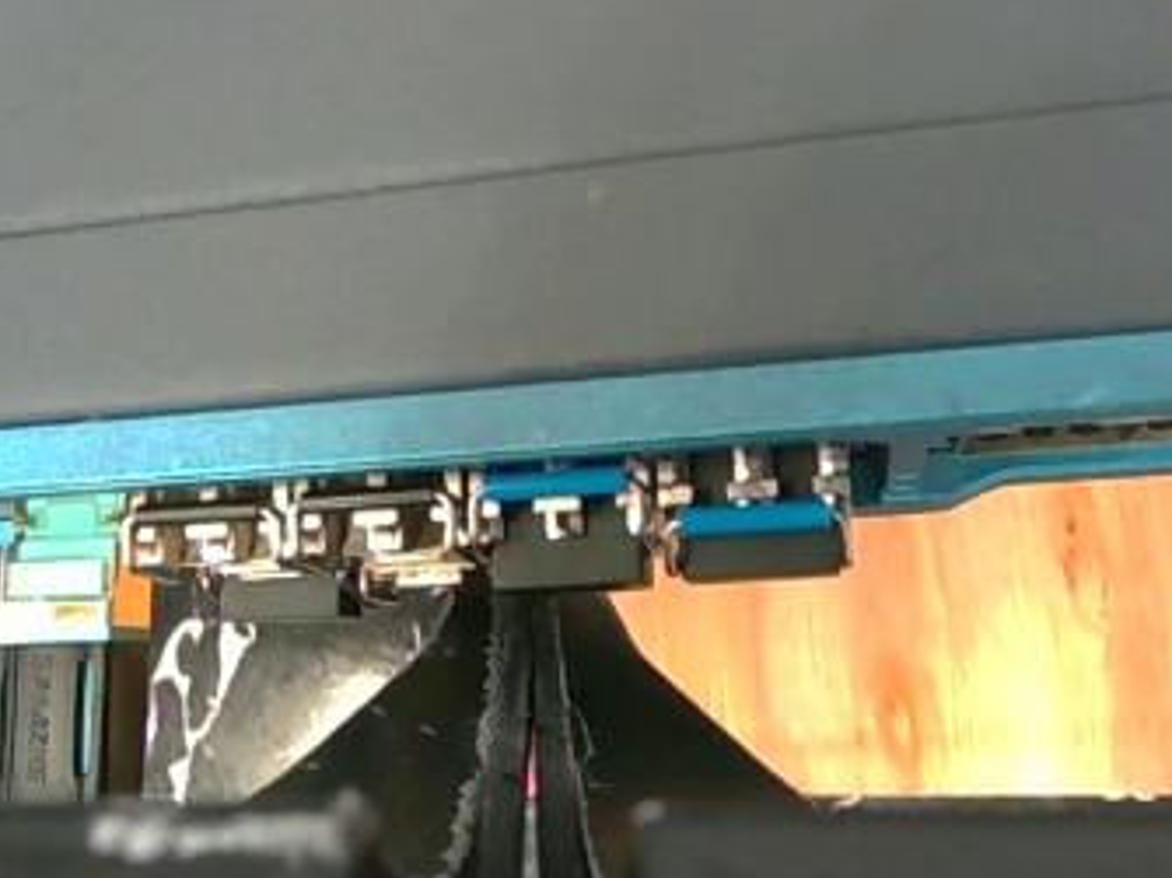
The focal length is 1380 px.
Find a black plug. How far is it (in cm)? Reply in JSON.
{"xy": [568, 550], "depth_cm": 10.5}
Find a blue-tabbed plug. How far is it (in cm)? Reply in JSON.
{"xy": [760, 540], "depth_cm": 10.1}
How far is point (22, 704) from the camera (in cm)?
12.3
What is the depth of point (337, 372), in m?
0.100
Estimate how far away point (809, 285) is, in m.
0.094
